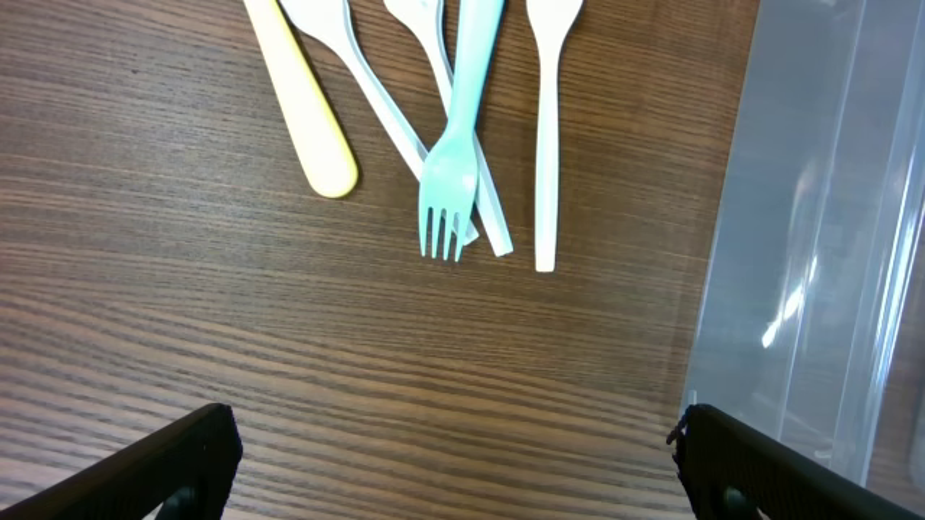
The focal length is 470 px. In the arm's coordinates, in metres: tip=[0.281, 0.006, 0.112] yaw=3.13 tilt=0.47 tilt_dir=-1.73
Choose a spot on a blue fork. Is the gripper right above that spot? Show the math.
Blue fork: pixel (451, 165)
Where the gripper would land: (440, 334)
Error right in the picture ~ 0.003 m
Error up in the picture ~ 0.077 m
Picture right, in the arm's axes = (cos(yaw), sin(yaw)) = (cos(3.13), sin(3.13)) = (-1.000, 0.012)
Picture up, in the arm's axes = (-sin(yaw), cos(yaw)) = (-0.012, -1.000)
Move = error right * picture right + error up * picture up = 0.003 * (-1.000, 0.012) + 0.077 * (-0.012, -1.000) = (-0.004, -0.077) m
Goal = tip + move = (0.281, 0.006) + (-0.004, -0.077) = (0.277, -0.071) m
Distance to move = sqrt((-0.004)**2 + (-0.077)**2) = 0.077 m
Lined up (within 0.02 m)? 0.077 >= 0.02, so no
